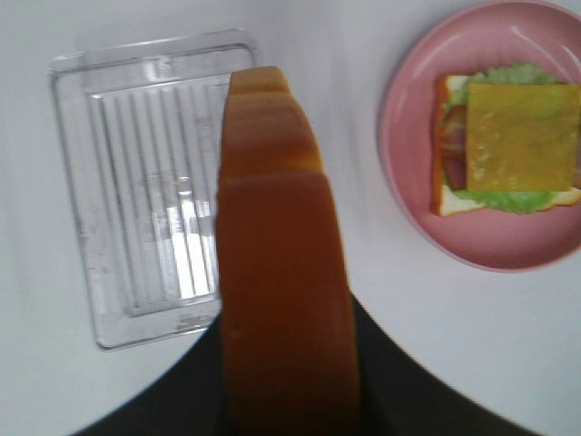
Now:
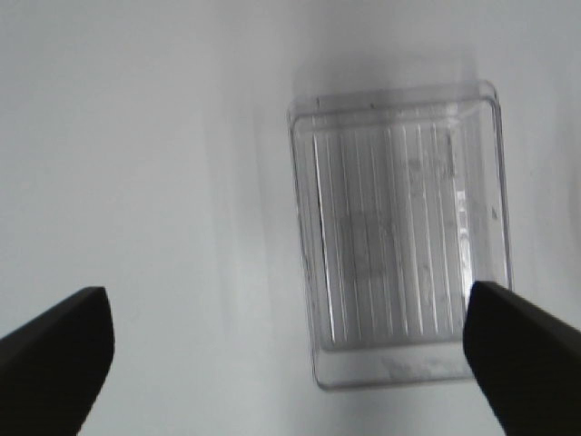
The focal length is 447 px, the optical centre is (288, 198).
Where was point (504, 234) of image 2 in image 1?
hidden
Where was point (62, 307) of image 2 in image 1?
on the gripper
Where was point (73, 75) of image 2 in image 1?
out of view
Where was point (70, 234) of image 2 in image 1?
out of view
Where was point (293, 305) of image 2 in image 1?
[93, 273]
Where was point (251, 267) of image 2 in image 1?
[43, 238]
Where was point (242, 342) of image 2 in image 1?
[41, 317]
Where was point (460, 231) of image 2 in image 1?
hidden
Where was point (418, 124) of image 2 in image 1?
[204, 82]
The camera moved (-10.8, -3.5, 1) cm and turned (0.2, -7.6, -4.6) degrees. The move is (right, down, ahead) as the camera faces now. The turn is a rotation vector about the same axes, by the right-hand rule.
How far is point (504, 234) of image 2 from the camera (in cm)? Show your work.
In image 1: hidden, so can't triangulate
Depth ≈ 33.7 cm
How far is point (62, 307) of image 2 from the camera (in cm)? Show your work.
In image 1: it moves with the camera, so can't triangulate
Depth ≈ 10.4 cm
